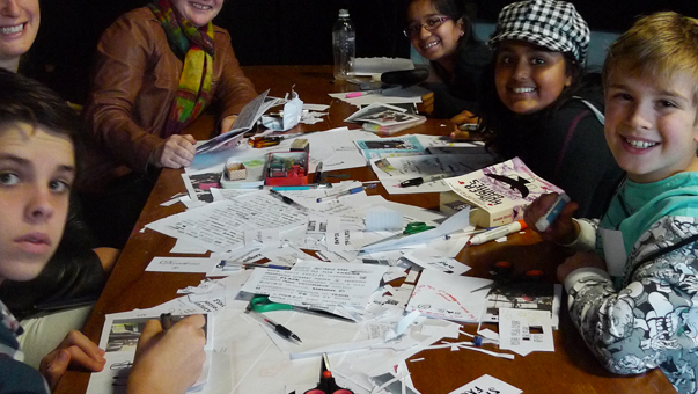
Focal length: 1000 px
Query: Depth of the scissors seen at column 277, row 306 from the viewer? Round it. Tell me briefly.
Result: About 1.4 meters.
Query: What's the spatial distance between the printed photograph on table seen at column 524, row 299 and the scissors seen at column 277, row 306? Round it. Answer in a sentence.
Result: I get 0.4 meters.
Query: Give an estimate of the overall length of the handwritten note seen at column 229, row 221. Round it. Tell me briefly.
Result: close to 0.3 meters
